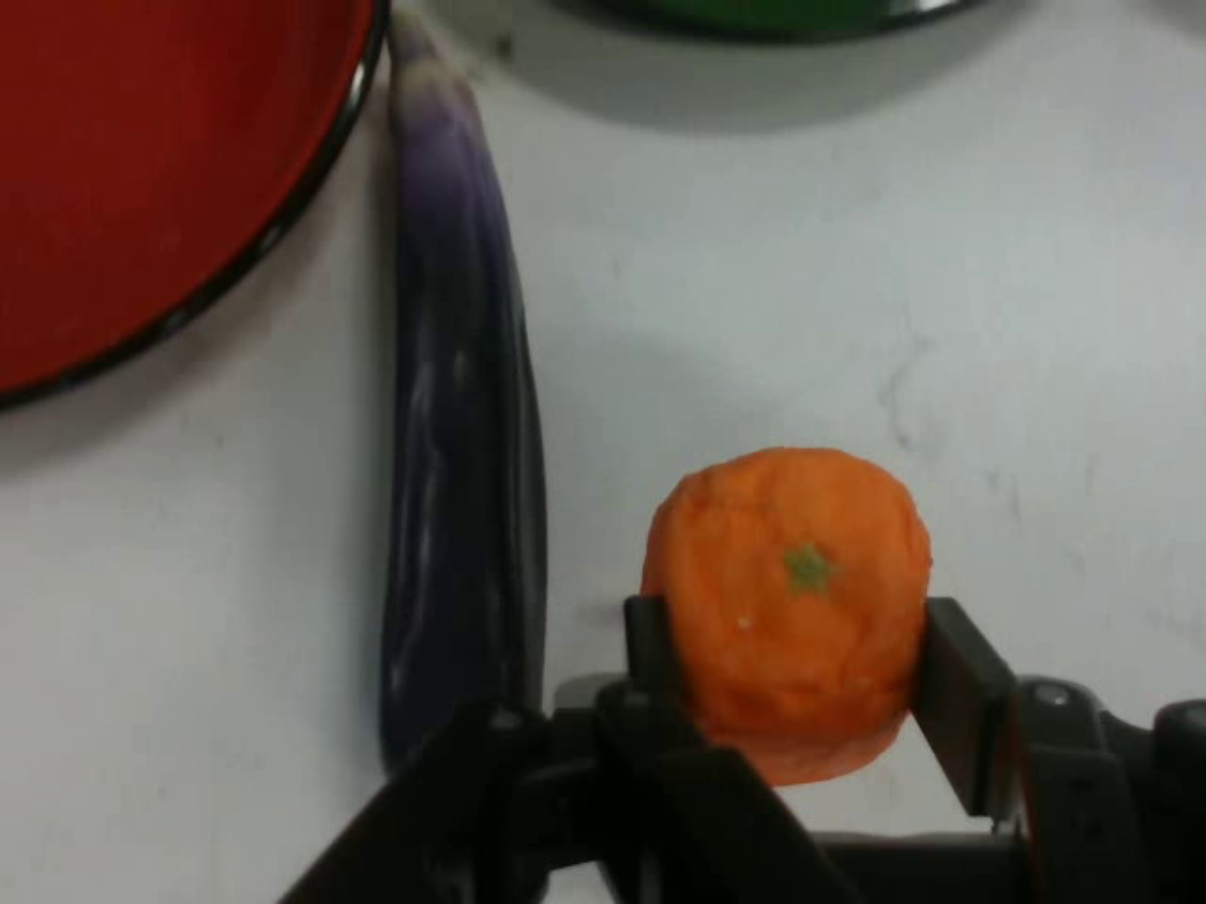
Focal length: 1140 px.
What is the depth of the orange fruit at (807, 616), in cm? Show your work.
True span ≈ 5.1 cm
Edges: (740, 458), (870, 761)
Span in the image = sqrt((870 - 740)^2 + (761 - 458)^2) = 330 px
Distance = focal length * true span / span in the image = 1140 * 5.1 / 330 = 17.6 cm
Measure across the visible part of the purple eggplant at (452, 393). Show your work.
True span ≈ 3.7 cm
Edges: (396, 393), (536, 395)
Span in the image = sqrt((536 - 396)^2 + (395 - 393)^2) = 140 px
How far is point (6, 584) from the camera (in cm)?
30.3
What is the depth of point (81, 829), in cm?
28.9
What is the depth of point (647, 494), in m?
0.300
